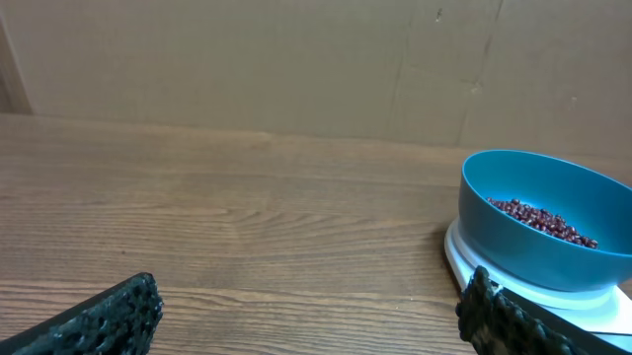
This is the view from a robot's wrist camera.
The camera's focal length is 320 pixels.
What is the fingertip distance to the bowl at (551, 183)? Approximately 15 in.
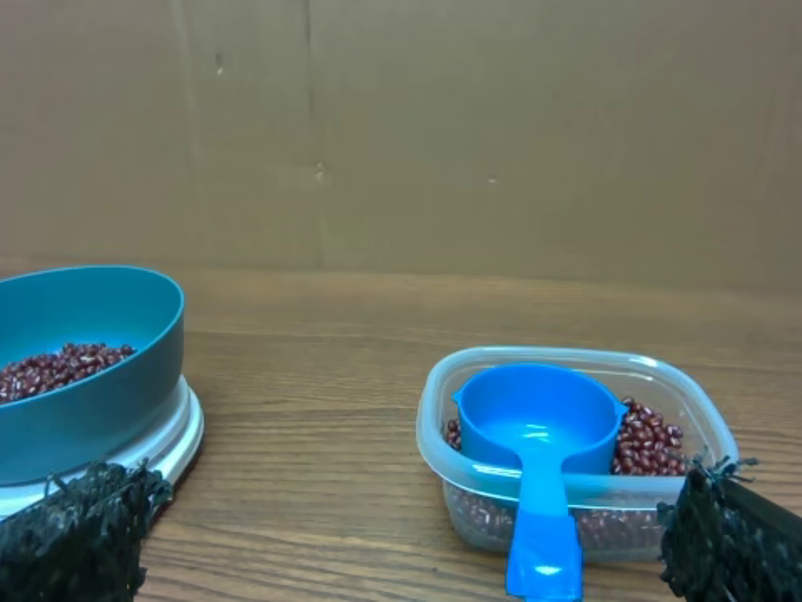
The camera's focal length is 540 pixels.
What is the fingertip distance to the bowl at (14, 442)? Approximately 10 in.
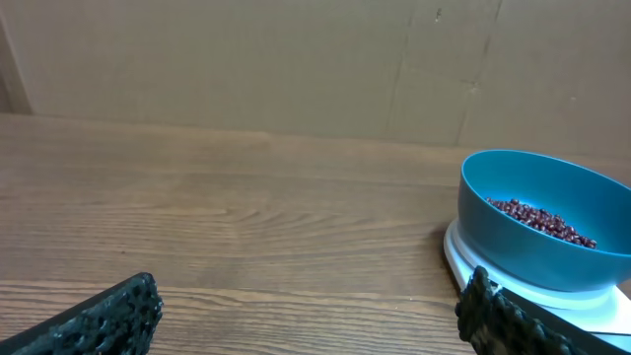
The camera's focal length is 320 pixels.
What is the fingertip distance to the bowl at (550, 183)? Approximately 15 in.
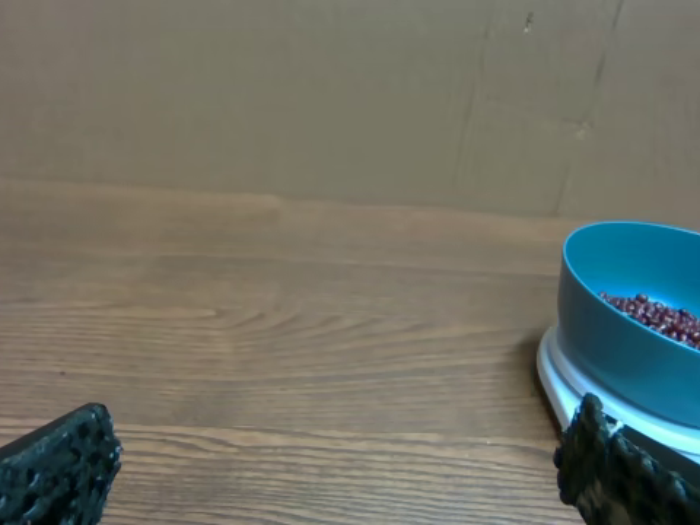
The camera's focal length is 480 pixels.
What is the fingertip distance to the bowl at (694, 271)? Approximately 15 in.
